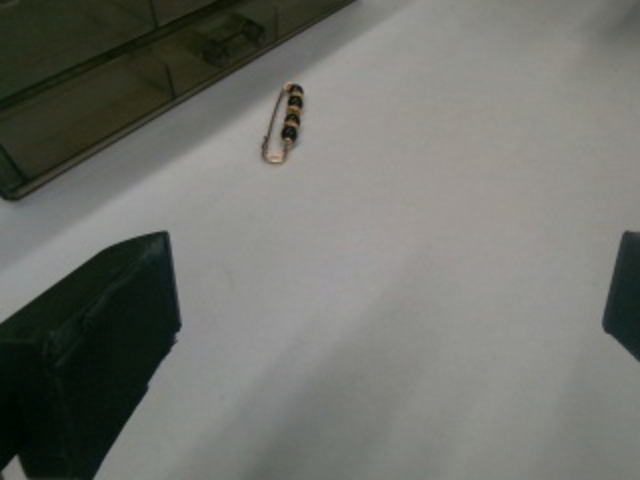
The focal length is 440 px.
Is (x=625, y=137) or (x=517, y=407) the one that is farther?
(x=625, y=137)

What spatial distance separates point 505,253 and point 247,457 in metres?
0.12

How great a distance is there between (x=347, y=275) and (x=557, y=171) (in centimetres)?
12.1

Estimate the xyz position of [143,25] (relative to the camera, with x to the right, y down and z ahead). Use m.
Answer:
(-0.069, -0.084, 0.173)

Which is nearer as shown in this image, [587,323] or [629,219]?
[587,323]

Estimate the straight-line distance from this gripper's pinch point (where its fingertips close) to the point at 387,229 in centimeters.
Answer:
6.6

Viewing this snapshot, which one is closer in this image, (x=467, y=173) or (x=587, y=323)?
(x=587, y=323)

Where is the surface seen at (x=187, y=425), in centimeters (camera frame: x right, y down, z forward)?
(-3.9, 5.4, 12.9)

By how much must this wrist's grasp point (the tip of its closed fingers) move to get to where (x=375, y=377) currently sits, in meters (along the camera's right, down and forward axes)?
(0.002, 0.043, 0.030)

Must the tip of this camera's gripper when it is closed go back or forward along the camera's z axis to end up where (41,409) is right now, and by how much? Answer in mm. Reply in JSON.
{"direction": "back", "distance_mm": 54}

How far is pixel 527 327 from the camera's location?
0.507 ft

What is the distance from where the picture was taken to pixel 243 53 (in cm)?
21.7

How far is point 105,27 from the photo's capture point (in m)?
0.16

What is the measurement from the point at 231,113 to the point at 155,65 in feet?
0.12

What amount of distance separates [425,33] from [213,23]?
134mm

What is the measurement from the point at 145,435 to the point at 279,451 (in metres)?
0.04

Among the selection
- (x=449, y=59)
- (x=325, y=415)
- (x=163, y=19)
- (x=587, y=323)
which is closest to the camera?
(x=325, y=415)

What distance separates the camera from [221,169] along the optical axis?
18.8cm

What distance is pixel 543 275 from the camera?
0.17m

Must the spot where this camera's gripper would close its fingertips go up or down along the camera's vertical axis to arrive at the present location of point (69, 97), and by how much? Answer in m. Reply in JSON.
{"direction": "up", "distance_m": 0.055}

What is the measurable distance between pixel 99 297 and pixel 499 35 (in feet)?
0.95

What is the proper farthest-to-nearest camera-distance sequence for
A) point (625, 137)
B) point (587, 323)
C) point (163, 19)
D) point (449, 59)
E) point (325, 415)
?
point (449, 59) → point (625, 137) → point (163, 19) → point (587, 323) → point (325, 415)

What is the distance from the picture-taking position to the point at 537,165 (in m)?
0.20

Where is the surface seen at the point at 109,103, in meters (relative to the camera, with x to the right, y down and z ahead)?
(-0.085, -0.055, 0.179)

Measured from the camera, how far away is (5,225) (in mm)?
165

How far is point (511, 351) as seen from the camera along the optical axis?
5.87 inches

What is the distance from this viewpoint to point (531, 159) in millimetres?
206
